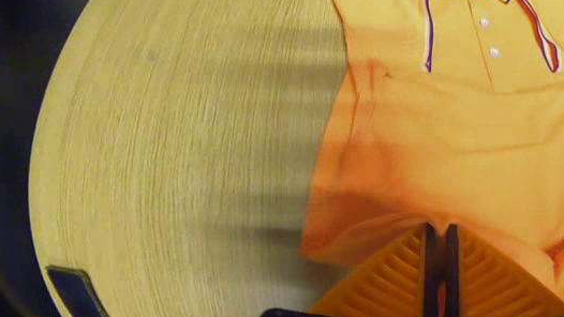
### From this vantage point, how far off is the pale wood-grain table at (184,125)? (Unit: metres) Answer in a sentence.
The depth is 0.322 m.

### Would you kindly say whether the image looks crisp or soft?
Somewhat soft and grainy

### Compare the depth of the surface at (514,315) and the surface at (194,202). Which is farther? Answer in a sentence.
It's the surface at (194,202).

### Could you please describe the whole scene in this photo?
An orange shirt with buttons and dark-and-white trim lies on a round, pale surface with a wood-grain look. Ribbed orange gripper fingers reach in from the bottom edge, close to the shirt's hem. The area beyond the round surface is dark.

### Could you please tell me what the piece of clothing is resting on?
A round, pale wood-grain surface

